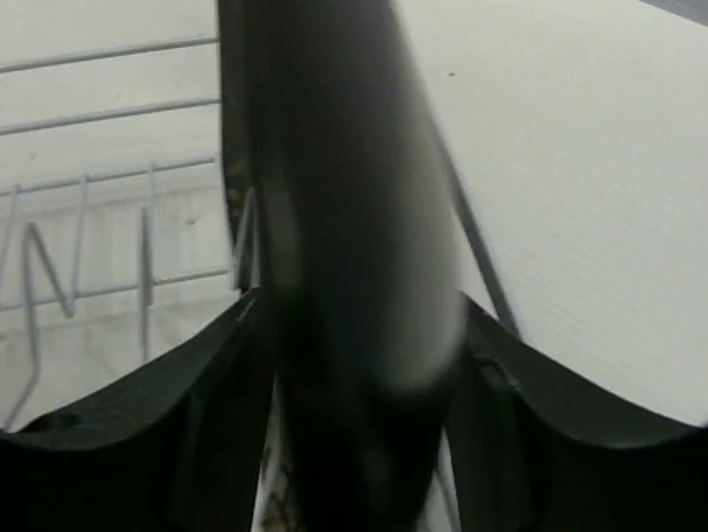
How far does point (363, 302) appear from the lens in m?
0.121

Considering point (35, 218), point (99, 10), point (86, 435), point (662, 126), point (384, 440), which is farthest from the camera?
point (99, 10)

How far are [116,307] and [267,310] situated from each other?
0.155 meters

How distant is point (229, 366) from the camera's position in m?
0.105

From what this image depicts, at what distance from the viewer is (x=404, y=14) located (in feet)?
1.232

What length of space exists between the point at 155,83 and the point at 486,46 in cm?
18.5

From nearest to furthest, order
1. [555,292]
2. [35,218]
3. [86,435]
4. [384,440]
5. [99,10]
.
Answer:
[86,435]
[384,440]
[555,292]
[35,218]
[99,10]

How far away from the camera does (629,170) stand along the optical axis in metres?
0.308

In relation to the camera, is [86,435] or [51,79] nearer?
[86,435]

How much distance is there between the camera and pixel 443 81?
34.4 cm

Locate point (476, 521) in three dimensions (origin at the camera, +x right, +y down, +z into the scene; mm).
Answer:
(20, 41, 107)

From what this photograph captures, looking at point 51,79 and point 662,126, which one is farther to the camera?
point 51,79

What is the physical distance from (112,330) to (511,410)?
0.217 metres

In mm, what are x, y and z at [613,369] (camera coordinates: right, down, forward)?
(100, 40, 253)

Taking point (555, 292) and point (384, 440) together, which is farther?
point (555, 292)

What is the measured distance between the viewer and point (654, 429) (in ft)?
0.226

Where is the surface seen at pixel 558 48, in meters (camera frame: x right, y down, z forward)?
(0.116, -0.123, 0.357)

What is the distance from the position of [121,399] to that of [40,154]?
275 millimetres

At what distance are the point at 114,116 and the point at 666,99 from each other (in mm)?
289

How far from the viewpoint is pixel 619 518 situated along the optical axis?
2.04 inches

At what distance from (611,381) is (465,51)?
0.650ft

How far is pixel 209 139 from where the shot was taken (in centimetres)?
32.2

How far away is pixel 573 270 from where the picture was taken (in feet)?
0.911
